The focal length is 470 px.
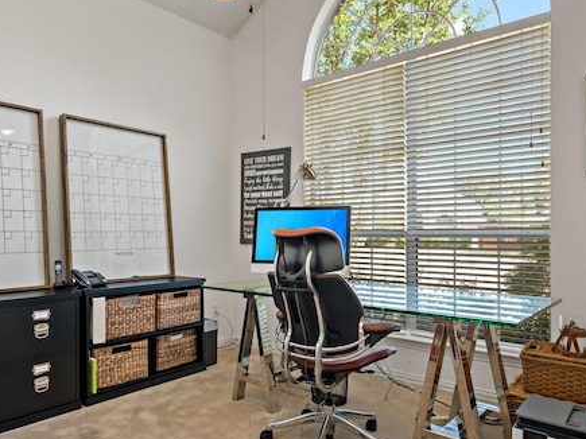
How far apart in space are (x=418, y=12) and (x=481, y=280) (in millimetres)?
2010

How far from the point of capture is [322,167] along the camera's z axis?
404 cm

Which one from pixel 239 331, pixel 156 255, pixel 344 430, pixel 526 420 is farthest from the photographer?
pixel 239 331

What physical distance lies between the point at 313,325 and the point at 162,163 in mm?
2253

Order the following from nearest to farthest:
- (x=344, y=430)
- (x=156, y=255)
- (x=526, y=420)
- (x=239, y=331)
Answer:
(x=526, y=420) → (x=344, y=430) → (x=156, y=255) → (x=239, y=331)

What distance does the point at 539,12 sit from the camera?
10.1 ft

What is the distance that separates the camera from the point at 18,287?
2.82 meters

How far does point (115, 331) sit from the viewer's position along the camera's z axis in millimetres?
2989

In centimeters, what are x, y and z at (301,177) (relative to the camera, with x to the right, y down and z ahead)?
(5, -32, 368)

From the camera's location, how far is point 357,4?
4.00 metres

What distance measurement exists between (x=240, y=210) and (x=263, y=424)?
7.49 feet

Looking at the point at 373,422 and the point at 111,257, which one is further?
the point at 111,257

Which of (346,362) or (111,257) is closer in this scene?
(346,362)

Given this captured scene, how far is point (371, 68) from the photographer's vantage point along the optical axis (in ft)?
12.3

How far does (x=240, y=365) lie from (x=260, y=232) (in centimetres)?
93

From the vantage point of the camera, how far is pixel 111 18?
11.8 feet

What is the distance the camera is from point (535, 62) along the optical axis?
3.08 m

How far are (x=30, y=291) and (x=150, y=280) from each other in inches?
35.2

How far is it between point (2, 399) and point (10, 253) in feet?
2.93

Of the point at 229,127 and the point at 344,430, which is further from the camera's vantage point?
the point at 229,127

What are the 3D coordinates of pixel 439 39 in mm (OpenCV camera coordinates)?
(1032, -1277, 3537)

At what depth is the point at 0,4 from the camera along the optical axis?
295cm

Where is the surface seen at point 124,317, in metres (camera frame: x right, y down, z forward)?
(-1.13, 0.65, 3.05)
